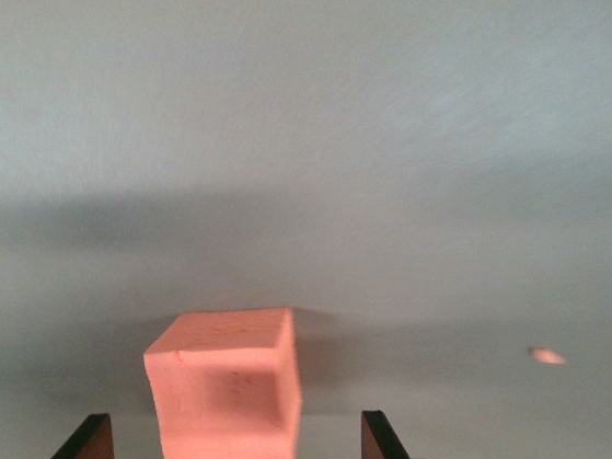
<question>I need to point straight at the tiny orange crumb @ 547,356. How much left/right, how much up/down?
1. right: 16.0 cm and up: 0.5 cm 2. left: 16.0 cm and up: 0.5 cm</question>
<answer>1</answer>
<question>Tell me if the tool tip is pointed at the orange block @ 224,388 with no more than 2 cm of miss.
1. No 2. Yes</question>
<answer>2</answer>
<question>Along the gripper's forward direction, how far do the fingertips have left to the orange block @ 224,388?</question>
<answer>1.3 cm.</answer>
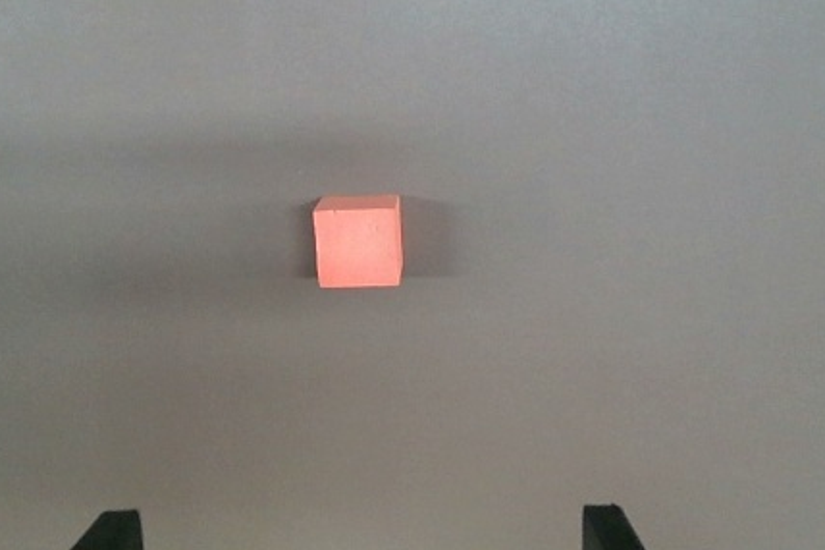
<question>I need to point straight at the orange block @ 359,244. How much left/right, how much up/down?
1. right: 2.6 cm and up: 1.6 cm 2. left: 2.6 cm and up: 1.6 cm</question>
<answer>2</answer>
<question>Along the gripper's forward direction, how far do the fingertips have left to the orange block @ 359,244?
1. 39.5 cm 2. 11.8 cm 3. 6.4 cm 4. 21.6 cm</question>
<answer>1</answer>
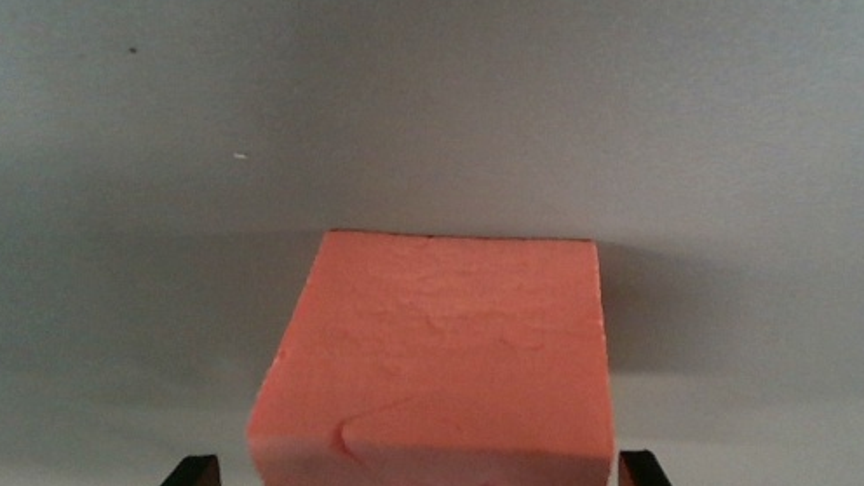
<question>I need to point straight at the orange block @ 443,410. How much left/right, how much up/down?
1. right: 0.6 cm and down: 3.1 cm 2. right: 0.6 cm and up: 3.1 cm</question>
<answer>2</answer>
